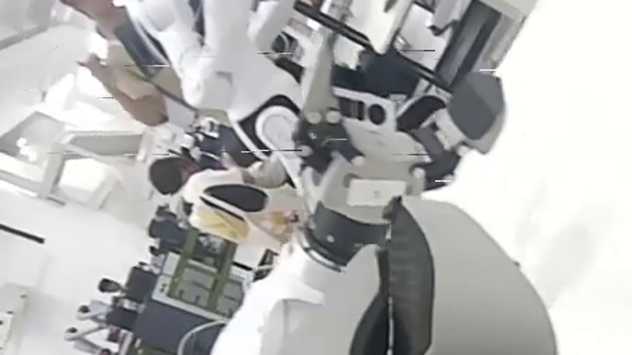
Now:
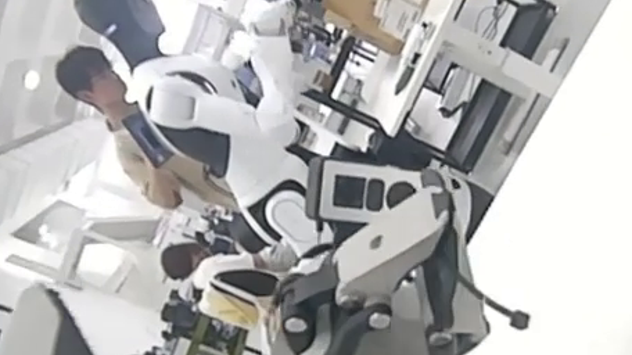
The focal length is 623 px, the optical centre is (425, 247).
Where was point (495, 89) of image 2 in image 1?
[485, 9]
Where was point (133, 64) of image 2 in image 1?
out of view
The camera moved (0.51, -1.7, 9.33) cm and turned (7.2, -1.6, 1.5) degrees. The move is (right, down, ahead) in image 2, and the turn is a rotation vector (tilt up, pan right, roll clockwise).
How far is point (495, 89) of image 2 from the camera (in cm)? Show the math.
In image 1: (485, 9)
Lens distortion: small
With the camera's turn undone = (485, 9) rotated by (-7.2, 1.6, -1.5) degrees = (495, 93)
Shift in y = 93 - 89 = 4 px, too small to triangulate
Estimated depth ~ 277.1 cm
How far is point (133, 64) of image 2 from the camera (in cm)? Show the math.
In image 1: out of view, so can't triangulate
Estimated depth ~ 152.7 cm
